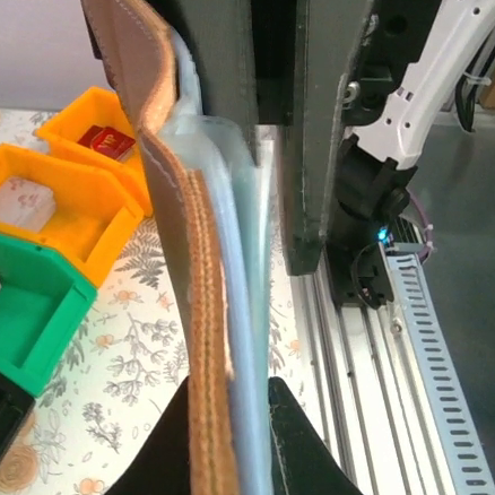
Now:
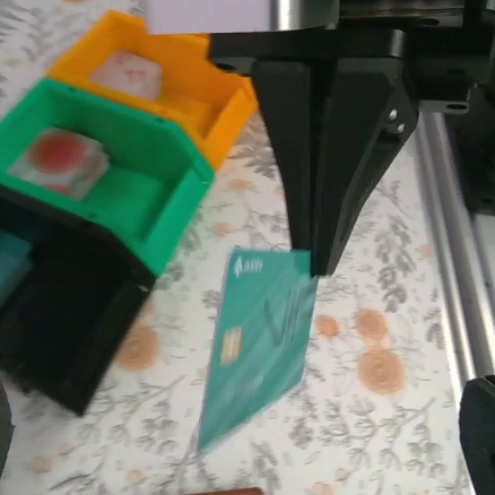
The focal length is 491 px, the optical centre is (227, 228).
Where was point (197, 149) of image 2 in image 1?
[76, 271]
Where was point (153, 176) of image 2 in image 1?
[42, 294]
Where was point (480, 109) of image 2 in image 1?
[337, 215]
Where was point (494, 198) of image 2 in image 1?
[357, 291]
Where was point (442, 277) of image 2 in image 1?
[314, 369]
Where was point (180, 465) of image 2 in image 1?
out of view
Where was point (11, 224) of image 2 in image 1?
out of view
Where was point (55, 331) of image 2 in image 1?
out of view
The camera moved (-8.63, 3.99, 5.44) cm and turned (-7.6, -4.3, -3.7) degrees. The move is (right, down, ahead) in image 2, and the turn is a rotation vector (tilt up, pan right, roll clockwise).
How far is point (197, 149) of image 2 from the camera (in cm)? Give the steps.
Same point in image 1: (76, 271)
Lens distortion: small
With the camera's turn undone = (76, 271) rotated by (7.6, 4.3, 3.7) degrees = (115, 197)
Parallax in x = 115 - 197 = -82 px
Pixels from centre = 115 - 227 = -112 px
Depth = (focal length * move right - pixels from centre * move ahead) / parallax = (491 * (-8.63) - (-112) * 5.44) / (-82) = (-4237.33 - (-609.28)) / (-82) = -3628.05 / (-82) = 44.2 cm
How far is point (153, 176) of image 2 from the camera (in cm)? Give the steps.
Same point in image 1: (42, 294)
Lens distortion: small
With the camera's turn undone = (42, 294) rotated by (7.6, 4.3, 3.7) degrees = (83, 217)
Parallax in x = 83 - 153 = -70 px
Pixels from centre = 83 - 227 = -144 px
Depth = (focal length * move right - pixels from centre * move ahead) / parallax = (491 * (-8.63) - (-144) * 5.44) / (-70) = (-4237.33 - (-783.36)) / (-70) = -3453.97 / (-70) = 49.3 cm
